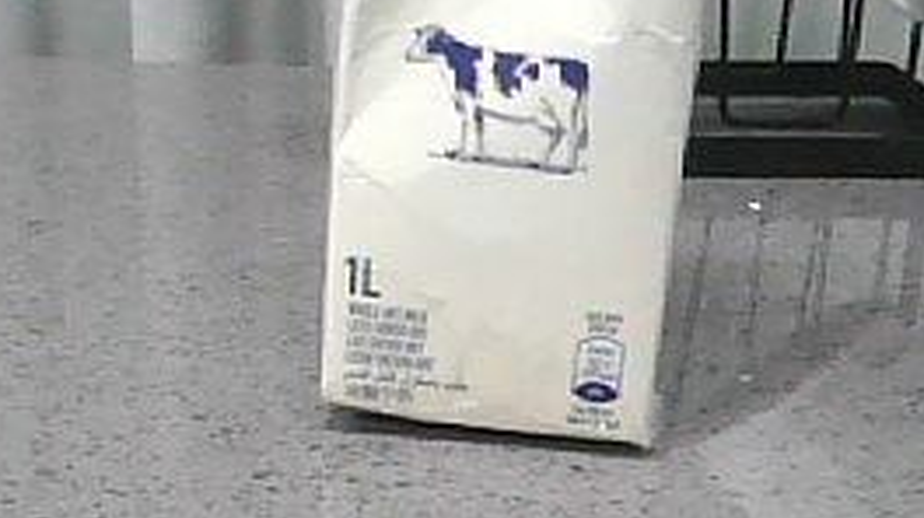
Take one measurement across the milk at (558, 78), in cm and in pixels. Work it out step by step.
Physical size ≈ 7.1 cm
Endpoints: (340, 54), (691, 94)
Apparent size = sqrt((691 - 340)^2 + (94 - 54)^2) = 353 px
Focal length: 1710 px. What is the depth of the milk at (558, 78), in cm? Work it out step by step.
Depth = focal length * physical size / apparent size = 1710 * 7.1 / 353 = 34.4 cm
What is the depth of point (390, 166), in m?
0.355
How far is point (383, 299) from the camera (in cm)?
36.6
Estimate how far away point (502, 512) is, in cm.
34.7
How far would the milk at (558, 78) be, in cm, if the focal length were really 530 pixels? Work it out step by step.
Depth = focal length * physical size / apparent size = 530 * 7.1 / 353 = 10.7 cm
